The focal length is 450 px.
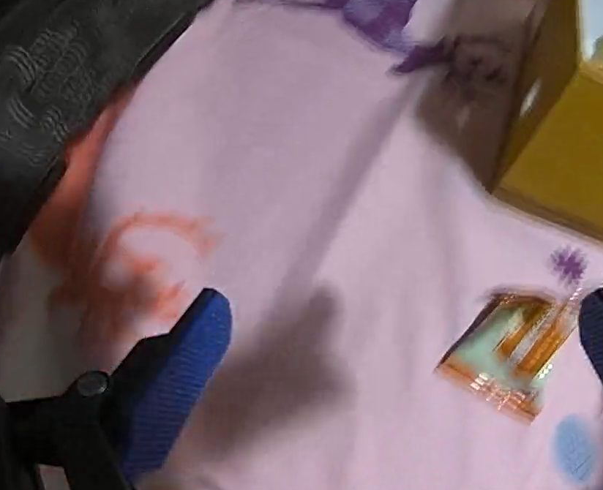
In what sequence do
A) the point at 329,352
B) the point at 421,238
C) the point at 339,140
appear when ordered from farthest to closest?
the point at 339,140, the point at 421,238, the point at 329,352

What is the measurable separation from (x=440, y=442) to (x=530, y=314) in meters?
0.080

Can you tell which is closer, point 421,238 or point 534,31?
point 421,238

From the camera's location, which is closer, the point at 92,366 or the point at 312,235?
the point at 92,366

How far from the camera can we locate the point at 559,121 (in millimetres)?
182

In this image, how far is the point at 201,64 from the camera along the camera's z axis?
11.48 inches

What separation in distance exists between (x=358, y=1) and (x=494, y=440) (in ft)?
1.105

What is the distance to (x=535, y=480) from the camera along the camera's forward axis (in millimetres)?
192

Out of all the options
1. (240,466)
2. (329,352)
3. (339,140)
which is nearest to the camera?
(240,466)

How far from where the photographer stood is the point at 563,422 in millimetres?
204

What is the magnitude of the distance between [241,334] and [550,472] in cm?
17.8

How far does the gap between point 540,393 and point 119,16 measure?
30.4 centimetres

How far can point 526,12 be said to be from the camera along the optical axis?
0.349 metres

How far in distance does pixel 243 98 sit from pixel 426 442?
23.2 cm

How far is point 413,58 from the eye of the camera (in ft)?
1.010

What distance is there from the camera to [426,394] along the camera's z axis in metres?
0.214

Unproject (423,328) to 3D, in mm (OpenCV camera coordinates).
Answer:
(62, 45, 228)

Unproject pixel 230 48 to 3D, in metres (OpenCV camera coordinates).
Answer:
(-0.057, -0.139, 0.304)

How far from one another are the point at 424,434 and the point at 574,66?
0.621 ft

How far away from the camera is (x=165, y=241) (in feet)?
0.774

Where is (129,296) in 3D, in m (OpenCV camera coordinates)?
(-0.086, 0.028, 0.212)

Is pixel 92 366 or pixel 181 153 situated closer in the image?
pixel 92 366

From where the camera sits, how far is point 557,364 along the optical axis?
21.8cm
